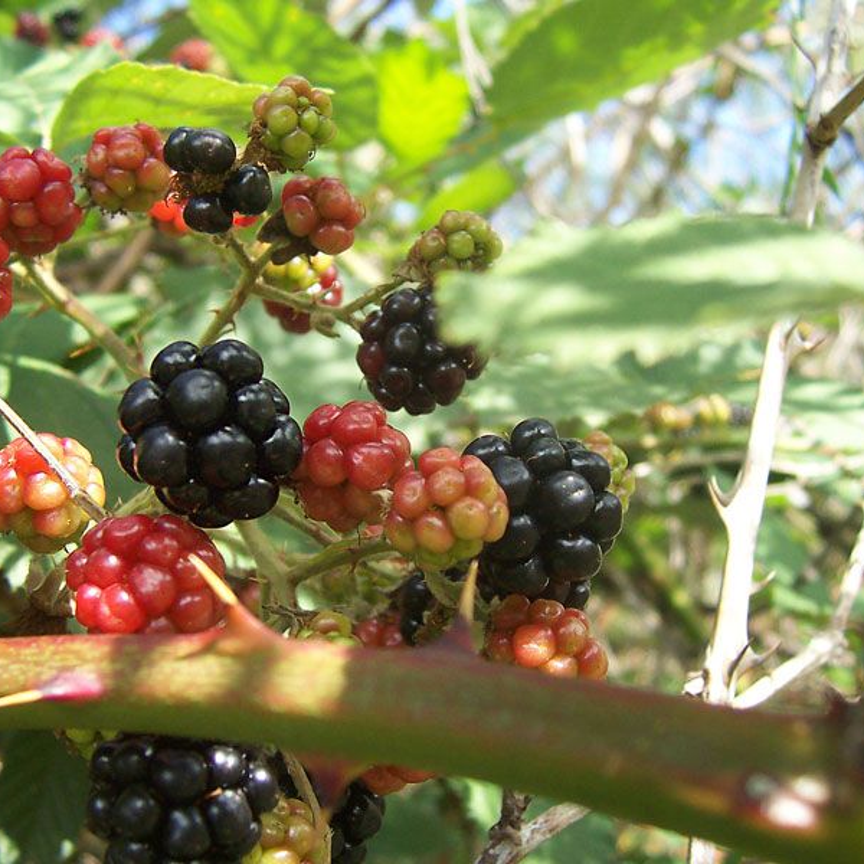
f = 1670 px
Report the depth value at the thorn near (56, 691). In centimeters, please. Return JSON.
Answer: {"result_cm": 13.1}
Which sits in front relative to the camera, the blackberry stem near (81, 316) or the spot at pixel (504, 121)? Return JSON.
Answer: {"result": "blackberry stem near (81, 316)"}
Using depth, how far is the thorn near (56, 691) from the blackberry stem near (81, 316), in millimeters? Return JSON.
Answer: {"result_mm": 68}
